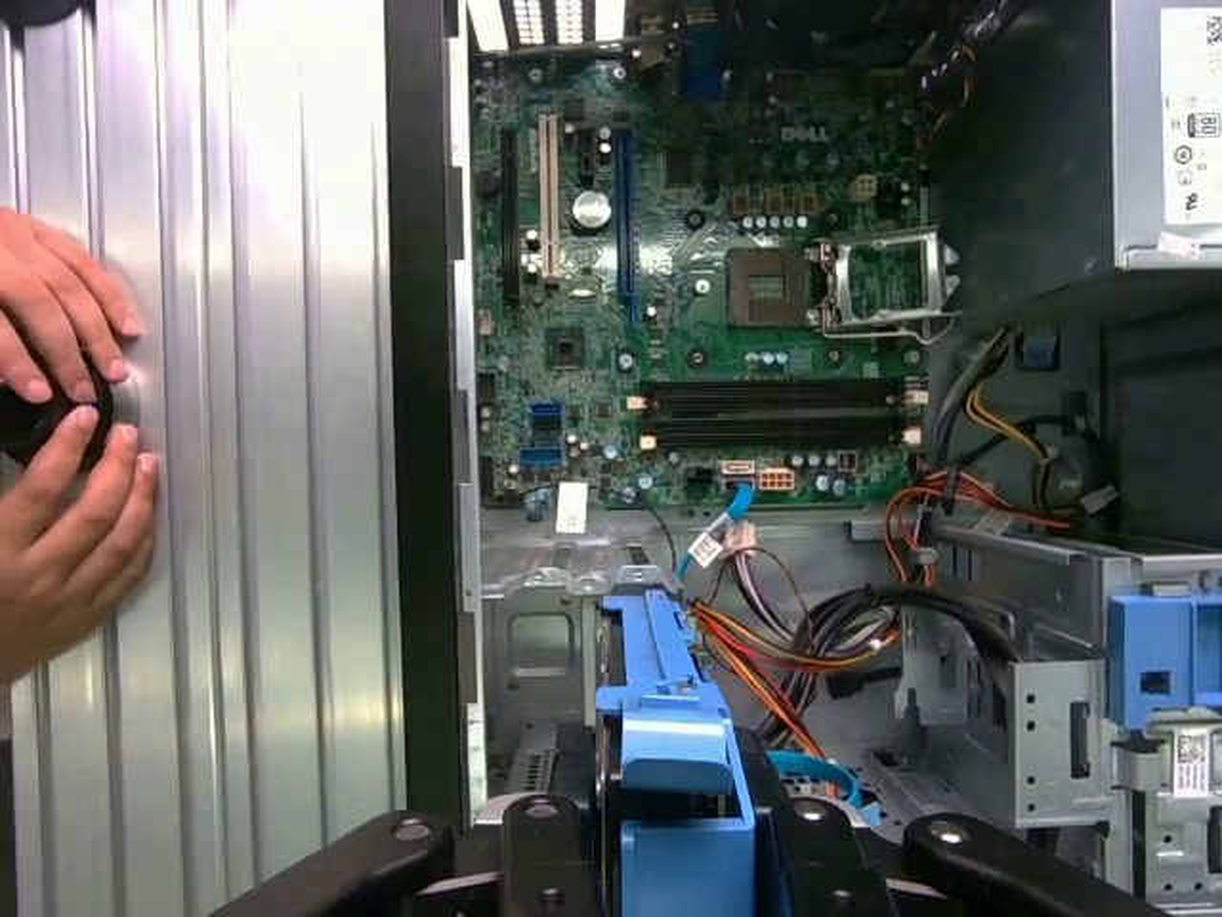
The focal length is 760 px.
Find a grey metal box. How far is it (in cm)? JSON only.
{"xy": [1066, 220], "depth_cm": 29.9}
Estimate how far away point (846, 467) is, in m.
0.408
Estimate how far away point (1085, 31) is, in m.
0.284
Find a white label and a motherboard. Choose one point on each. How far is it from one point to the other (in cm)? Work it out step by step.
White label: at (575, 491), depth: about 35.5 cm
Motherboard: at (684, 228), depth: about 41.0 cm
Offset in the image plane: about 15.2 cm
Depth offset = 41.0 - 35.5 = 5.5 cm
Total distance = sqrt(offset in the image plane^2 + depth offset^2) = sqrt(15.2^2 + 5.5^2) = 16.2 cm
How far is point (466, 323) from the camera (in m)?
0.259
